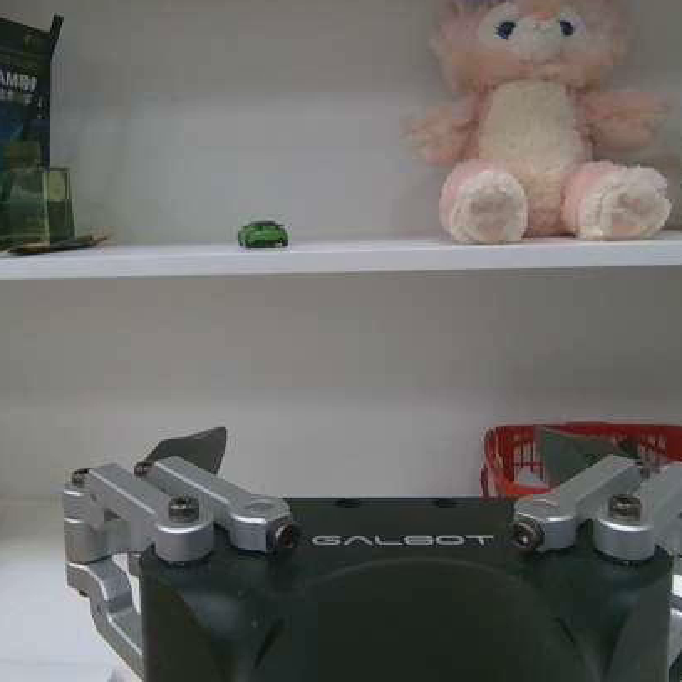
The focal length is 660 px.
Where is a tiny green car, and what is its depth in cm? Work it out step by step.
Position in the image: (257, 233)
Edge pixels: (238, 234), (285, 234)
Size in the image = 285 - 238 = 47 px
Real size: about 4.5 cm
Distance from the camera = focal length * real size / size in the image = 660 * 4.5 / 47 = 63.2 cm
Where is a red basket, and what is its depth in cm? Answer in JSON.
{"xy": [510, 446], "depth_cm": 76.8}
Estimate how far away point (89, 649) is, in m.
0.576
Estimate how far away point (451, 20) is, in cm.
65.5
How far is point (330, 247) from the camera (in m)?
0.590
